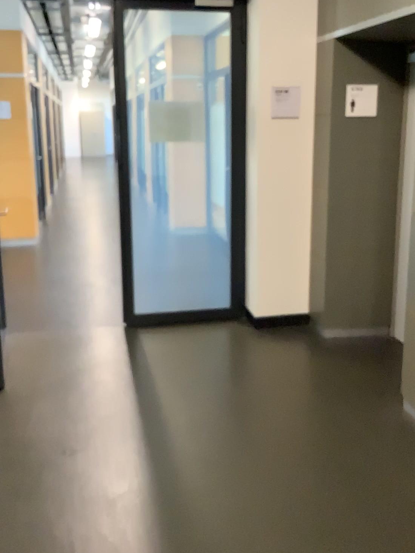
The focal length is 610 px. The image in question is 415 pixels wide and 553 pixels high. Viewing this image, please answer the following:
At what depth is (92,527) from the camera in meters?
2.47

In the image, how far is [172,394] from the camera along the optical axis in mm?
3594

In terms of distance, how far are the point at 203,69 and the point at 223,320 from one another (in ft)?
6.37

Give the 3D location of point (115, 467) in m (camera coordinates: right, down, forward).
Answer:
(-0.42, 0.88, 2.87)

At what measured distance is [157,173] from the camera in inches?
179

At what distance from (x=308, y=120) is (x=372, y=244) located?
3.29 feet

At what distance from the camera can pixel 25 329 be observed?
461 centimetres

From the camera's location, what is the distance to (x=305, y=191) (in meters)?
4.44

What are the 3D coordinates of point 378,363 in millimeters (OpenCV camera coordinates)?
(1119, 568, 4024)

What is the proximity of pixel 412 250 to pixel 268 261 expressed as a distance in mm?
1570

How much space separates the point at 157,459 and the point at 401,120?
9.00ft

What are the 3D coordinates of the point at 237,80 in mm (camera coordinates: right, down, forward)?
(216, -1419, 4352)

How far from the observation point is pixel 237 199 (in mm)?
4657

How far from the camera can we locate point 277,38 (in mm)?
4141

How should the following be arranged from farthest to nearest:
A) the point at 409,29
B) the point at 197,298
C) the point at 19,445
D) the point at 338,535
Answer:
1. the point at 197,298
2. the point at 409,29
3. the point at 19,445
4. the point at 338,535

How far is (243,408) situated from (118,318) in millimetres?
1832

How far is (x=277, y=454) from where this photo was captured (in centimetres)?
296

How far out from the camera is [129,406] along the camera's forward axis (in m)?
3.46

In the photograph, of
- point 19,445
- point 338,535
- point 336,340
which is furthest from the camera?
point 336,340

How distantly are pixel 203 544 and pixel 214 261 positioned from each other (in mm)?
2673

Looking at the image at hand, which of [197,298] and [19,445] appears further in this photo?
[197,298]

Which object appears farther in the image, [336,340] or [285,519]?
[336,340]
